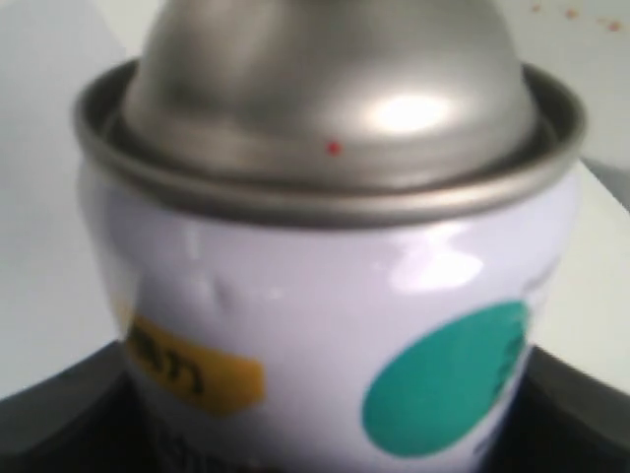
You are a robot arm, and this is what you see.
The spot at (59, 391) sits 7.8 cm from the camera.
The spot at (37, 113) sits 30.7 cm from the camera.
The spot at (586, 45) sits 32.7 cm from the camera.
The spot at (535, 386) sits 8.2 cm from the camera.
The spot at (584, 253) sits 36.7 cm from the camera.
